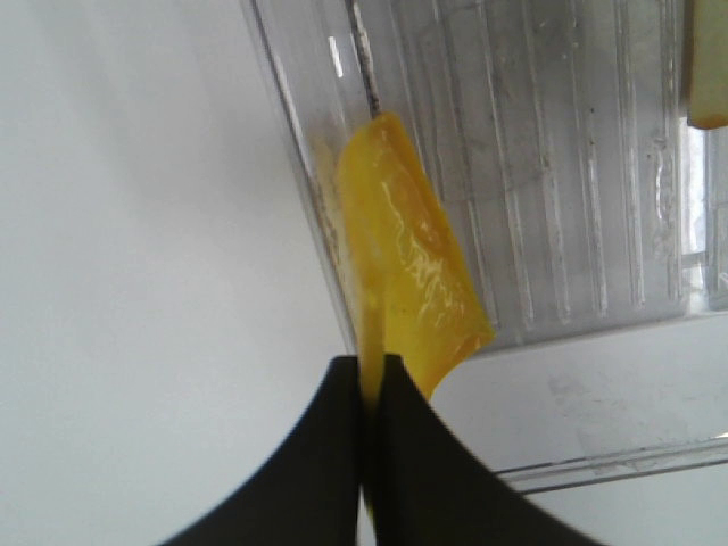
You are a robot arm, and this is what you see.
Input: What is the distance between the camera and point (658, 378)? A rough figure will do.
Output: 19 centimeters
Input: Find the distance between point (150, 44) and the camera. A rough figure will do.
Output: 15 centimeters
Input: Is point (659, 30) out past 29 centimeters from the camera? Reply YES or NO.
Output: NO
